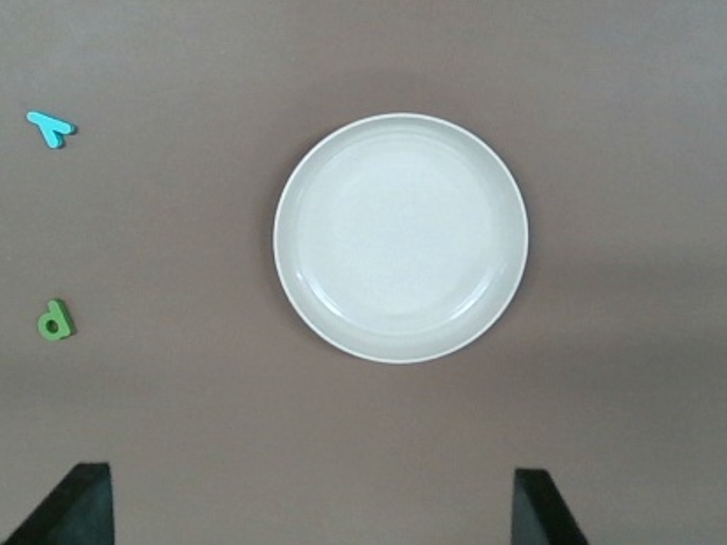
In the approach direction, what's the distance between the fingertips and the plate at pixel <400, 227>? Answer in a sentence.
The forward offset of the plate at pixel <400, 227> from the gripper's fingertips along the gripper's pointing direction is 390 millimetres.
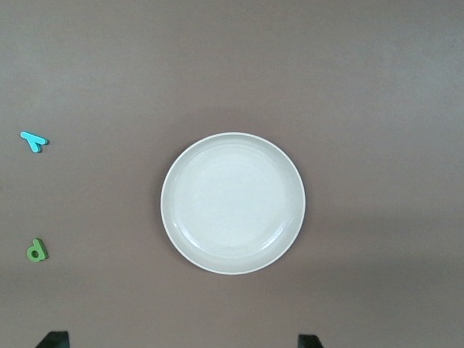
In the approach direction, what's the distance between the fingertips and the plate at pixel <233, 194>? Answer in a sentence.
The forward offset of the plate at pixel <233, 194> from the gripper's fingertips along the gripper's pointing direction is 390 millimetres.
